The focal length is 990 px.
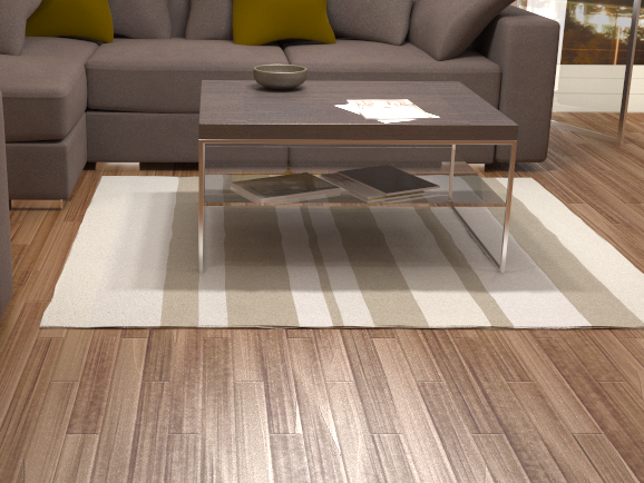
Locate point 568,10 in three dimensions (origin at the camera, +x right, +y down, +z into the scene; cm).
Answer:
(144, -135, 588)

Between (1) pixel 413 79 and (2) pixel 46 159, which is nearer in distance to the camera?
(2) pixel 46 159

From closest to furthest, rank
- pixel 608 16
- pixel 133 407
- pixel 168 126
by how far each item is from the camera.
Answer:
1. pixel 133 407
2. pixel 168 126
3. pixel 608 16

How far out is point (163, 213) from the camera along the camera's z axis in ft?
13.8

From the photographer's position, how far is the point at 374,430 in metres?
2.58

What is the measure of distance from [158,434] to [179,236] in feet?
4.96

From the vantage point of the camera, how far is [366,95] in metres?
3.94

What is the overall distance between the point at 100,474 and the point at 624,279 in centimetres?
212

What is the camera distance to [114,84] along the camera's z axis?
4.66 m

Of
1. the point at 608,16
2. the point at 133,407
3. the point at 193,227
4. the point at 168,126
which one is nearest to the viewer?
the point at 133,407

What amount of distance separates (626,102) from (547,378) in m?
3.13

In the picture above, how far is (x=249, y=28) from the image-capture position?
5.12 meters

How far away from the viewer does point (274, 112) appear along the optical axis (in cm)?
357

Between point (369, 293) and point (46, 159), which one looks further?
point (46, 159)

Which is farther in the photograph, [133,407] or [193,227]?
[193,227]

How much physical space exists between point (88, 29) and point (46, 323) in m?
2.58

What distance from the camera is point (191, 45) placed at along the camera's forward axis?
16.3 feet

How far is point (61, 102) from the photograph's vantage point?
4039 mm

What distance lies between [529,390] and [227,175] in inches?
59.8

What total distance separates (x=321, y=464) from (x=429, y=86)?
2162 mm

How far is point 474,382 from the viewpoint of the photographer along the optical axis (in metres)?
2.87

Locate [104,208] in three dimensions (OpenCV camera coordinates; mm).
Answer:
(-941, -141, 4210)

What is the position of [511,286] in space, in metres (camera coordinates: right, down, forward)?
(0.66, 0.16, 3.56)
